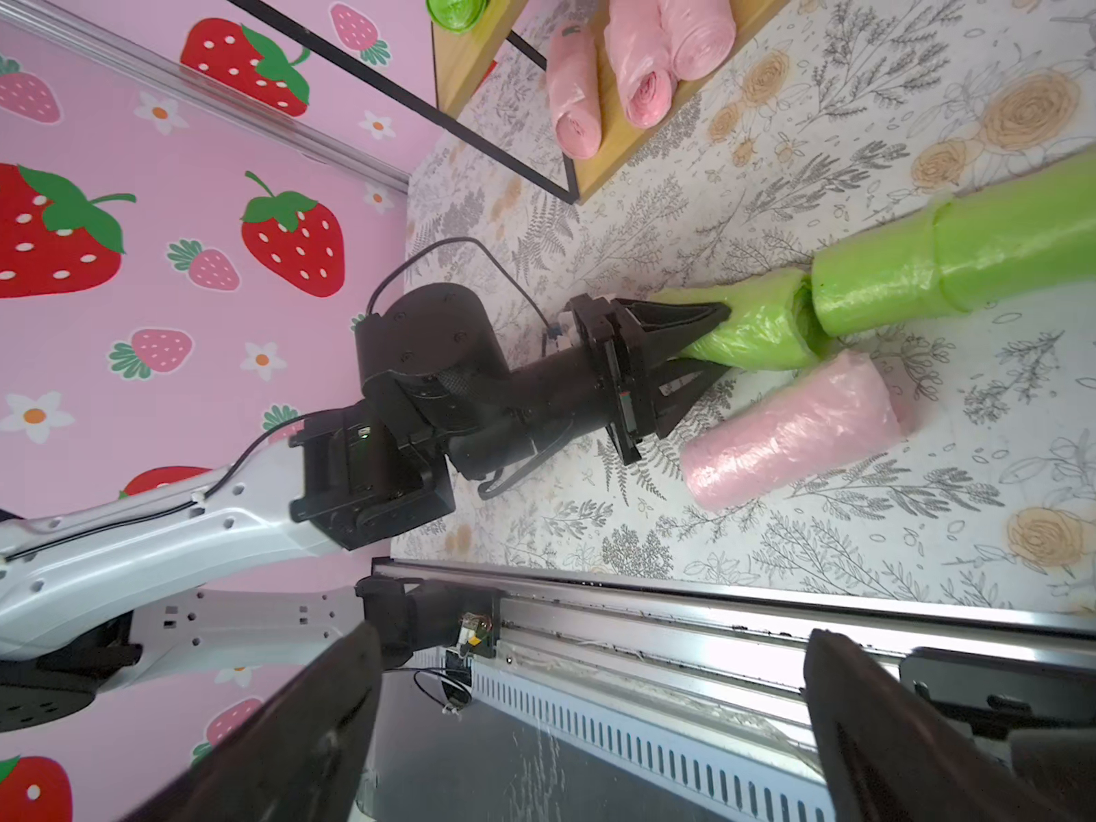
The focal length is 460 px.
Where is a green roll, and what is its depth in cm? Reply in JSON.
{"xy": [757, 323], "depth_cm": 29.4}
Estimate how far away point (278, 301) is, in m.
0.806
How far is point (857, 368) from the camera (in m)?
0.258
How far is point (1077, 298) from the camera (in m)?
0.230
